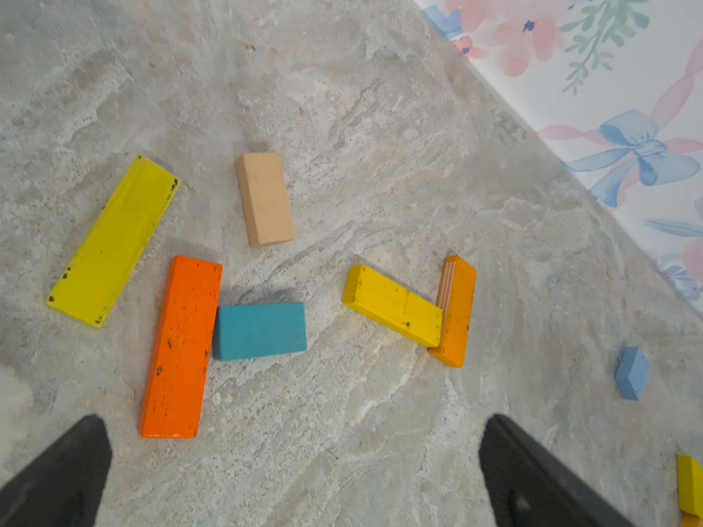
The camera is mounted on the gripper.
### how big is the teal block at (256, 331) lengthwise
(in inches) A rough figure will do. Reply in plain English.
Around 2 in long.

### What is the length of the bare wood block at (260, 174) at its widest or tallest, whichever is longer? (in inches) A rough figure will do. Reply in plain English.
Estimated 2 in.

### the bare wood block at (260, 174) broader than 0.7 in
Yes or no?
yes

